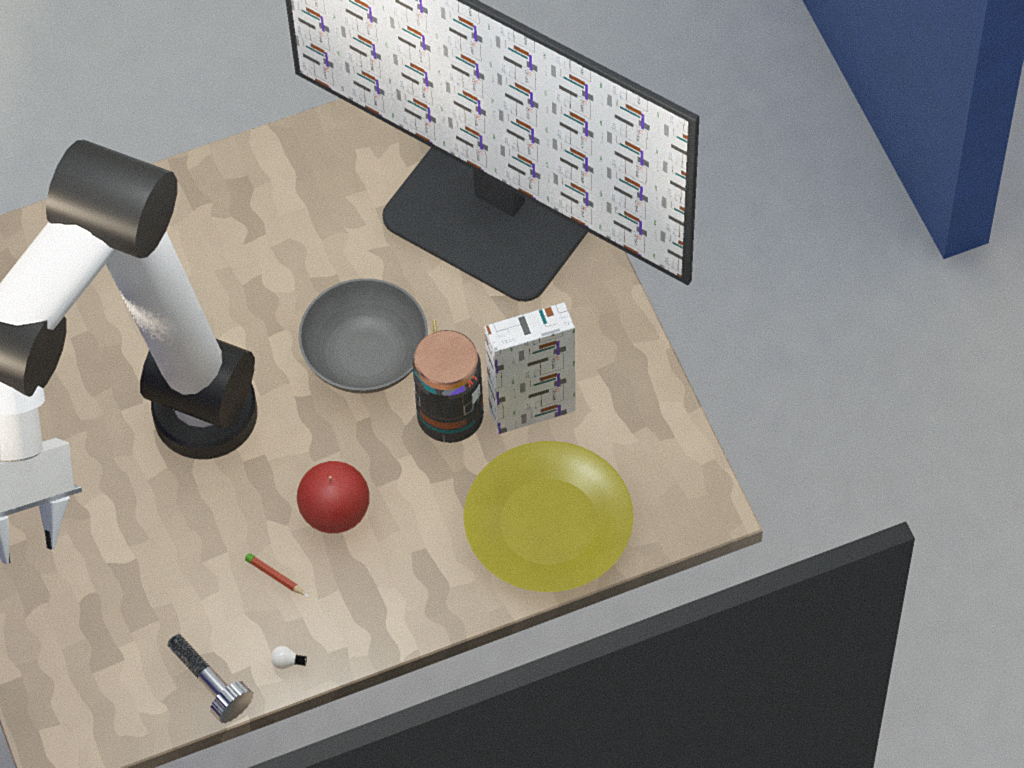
sensor-to-point at 132,37 distance (m): 5.23
the monitor @ 508,138 to the bolt @ 222,692 straight line (m): 0.70
the point at 627,233 range from camera (m): 3.86
3D distance between the point at 133,198 and the bulb @ 286,658 (m): 0.64
lens-to-point at 384,343 distance (m): 3.94
dist the pencil @ 274,574 to the point at 627,233 (m): 0.55
camera range to the pencil @ 274,574 (m): 3.79
the monitor @ 508,138 camera range (m): 3.85
